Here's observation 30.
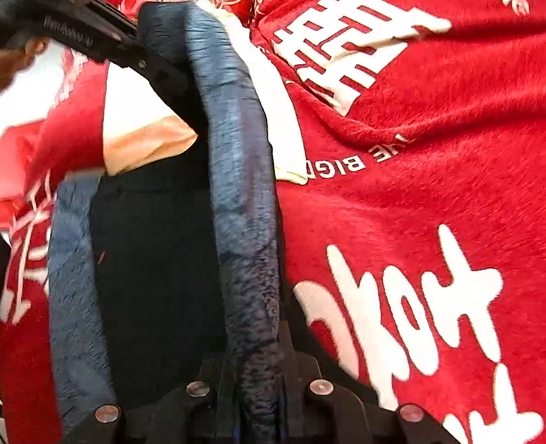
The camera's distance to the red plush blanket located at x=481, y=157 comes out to 311 mm.
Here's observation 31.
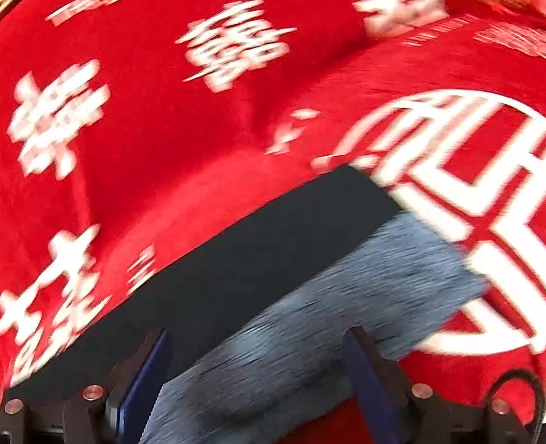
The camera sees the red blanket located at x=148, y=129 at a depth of 425 mm.
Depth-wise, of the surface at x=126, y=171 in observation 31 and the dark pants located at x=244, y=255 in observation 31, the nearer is the dark pants located at x=244, y=255 in observation 31.
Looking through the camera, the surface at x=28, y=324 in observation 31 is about 405 mm away.
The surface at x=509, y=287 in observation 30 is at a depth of 258 mm.
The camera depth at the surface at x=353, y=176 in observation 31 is 232 mm.
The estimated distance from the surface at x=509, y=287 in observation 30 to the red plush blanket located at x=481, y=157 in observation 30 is 164 mm.
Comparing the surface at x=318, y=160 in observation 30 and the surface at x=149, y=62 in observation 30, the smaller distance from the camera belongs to the surface at x=149, y=62 in observation 30.
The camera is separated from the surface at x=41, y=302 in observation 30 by 178 mm.
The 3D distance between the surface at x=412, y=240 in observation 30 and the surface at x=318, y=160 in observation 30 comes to 188 mm.
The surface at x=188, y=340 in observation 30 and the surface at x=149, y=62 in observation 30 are 170 mm apart.
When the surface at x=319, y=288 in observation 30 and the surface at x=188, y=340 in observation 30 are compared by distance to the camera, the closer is the surface at x=188, y=340 in observation 30.
